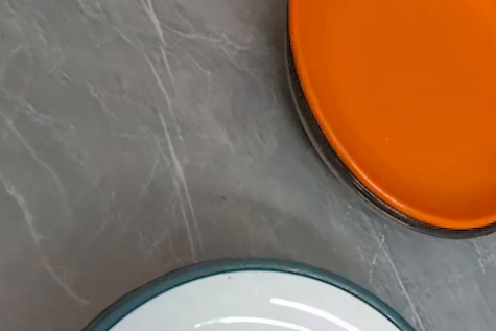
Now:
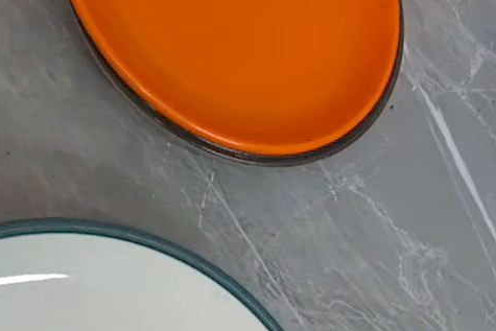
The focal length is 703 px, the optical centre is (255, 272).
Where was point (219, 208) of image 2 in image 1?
[387, 266]
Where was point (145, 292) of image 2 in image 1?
out of view
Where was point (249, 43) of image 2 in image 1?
[425, 128]
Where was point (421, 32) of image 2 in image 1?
out of view
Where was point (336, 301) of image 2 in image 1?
out of view
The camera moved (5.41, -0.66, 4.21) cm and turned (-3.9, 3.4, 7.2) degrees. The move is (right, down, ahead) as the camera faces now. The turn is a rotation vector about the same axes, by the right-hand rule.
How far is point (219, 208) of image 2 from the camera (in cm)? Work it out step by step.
Match in image 1: (387, 266)
Lens distortion: small
With the camera's turn undone = (387, 266) rotated by (3.9, -3.4, -7.2) degrees = (340, 205)
Disparity in x = 340 - 219 = 121 px
Pixels from centre = 340 - 255 = 85 px
Depth = (focal length * move right - pixels from centre * move ahead) / disparity = (703 * 5.41 - 85 * 4.21) / 121 = (3803.23 - 357.85) / 121 = 3445.38 / 121 = 28.5 cm
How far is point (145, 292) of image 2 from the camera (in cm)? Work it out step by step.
Match in image 1: out of view, so can't triangulate
Depth: about 22.6 cm
